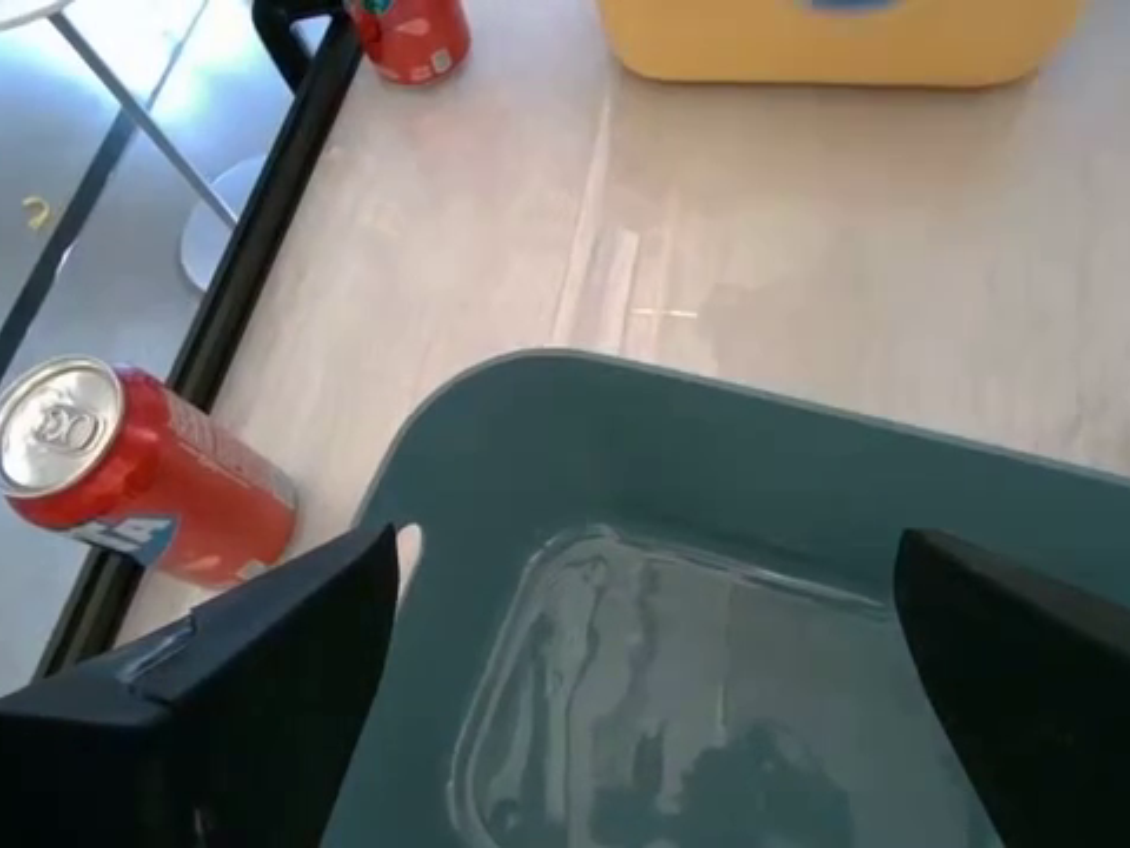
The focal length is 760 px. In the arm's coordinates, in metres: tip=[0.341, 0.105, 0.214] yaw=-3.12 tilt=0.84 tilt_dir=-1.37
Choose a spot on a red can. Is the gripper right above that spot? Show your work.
Red can: at (116, 467)
Where the gripper would land: (692, 728)
Gap right in the image ~ -0.186 m
Gap up in the image ~ 0.075 m
Image right, in the arm's axes = (cos(yaw), sin(yaw)) = (cos(-3.12), sin(-3.12)) = (-1.000, -0.022)
Image up, in the arm's axes = (-sin(yaw), cos(yaw)) = (0.022, -1.000)
Move = gap right * image right + gap up * image up = -0.186 * (-1.000, -0.022) + 0.075 * (0.022, -1.000) = (0.188, -0.071) m
New position = tip + move = (0.341, 0.105) + (0.188, -0.071) = (0.529, 0.034) m
Distance to move = sqrt(0.188**2 + (-0.071)**2) = 0.201 m
Lined up (within 0.02 m)? 0.201 >= 0.02, so no
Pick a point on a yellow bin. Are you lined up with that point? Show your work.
Yellow bin: at (855, 43)
Where the gripper would land: (692, 728)
Gap right in the image ~ 0.110 m
Gap up in the image ~ 0.319 m
Image right, in the arm's axes = (cos(yaw), sin(yaw)) = (cos(-3.12), sin(-3.12)) = (-1.000, -0.022)
Image up, in the arm's axes = (-sin(yaw), cos(yaw)) = (0.022, -1.000)
Move = gap right * image right + gap up * image up = 0.110 * (-1.000, -0.022) + 0.319 * (0.022, -1.000) = (-0.103, -0.321) m
New position = tip + move = (0.341, 0.105) + (-0.103, -0.321) = (0.238, -0.216) m
Distance to move = sqrt((-0.103)**2 + (-0.321)**2) = 0.337 m
Lined up (within 0.02 m)? 0.337 >= 0.02, so no
